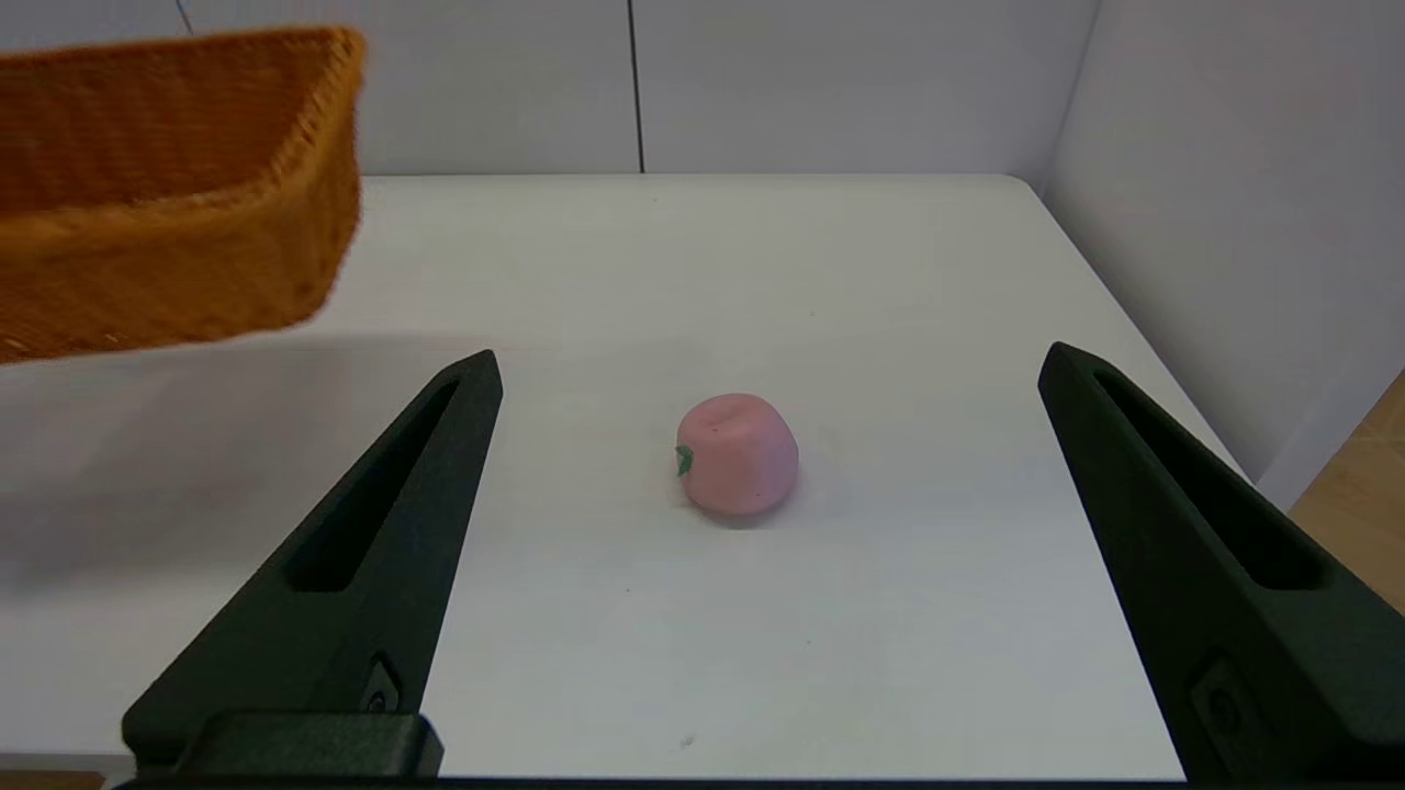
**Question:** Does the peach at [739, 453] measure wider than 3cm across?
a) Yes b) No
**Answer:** a

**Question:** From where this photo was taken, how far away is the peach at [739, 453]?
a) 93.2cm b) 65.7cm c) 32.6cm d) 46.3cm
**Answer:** c

